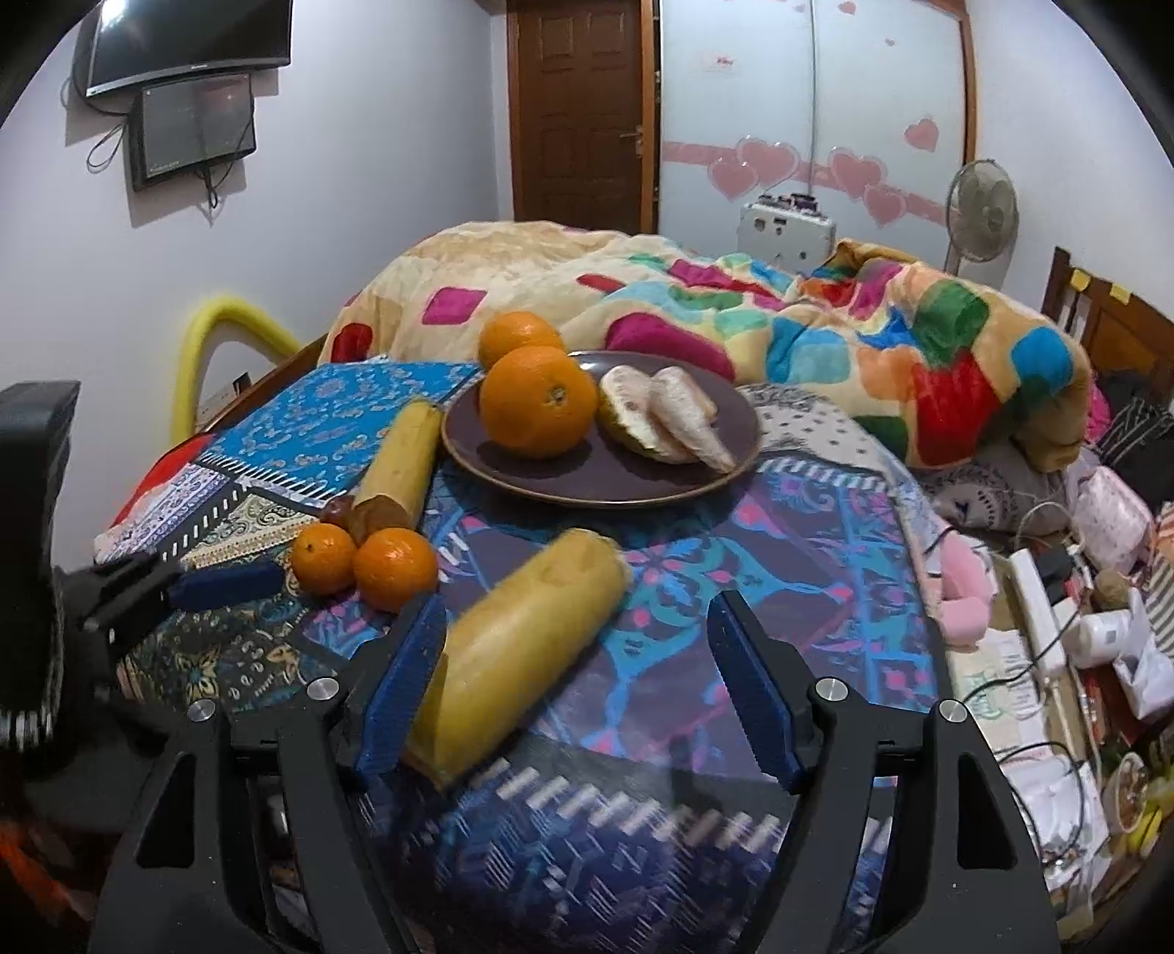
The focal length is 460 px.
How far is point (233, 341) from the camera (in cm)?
102.8
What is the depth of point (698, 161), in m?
1.57
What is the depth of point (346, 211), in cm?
132.5
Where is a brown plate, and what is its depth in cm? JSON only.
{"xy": [596, 472], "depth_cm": 24.8}
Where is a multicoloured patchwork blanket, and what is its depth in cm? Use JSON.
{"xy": [931, 359], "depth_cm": 49.3}
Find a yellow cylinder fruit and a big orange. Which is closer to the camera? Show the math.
Yellow cylinder fruit: pixel (515, 641), depth ≈ 13.3 cm
Big orange: pixel (536, 398), depth ≈ 22.6 cm
Comparison: 13.3 < 22.6
Closer: yellow cylinder fruit
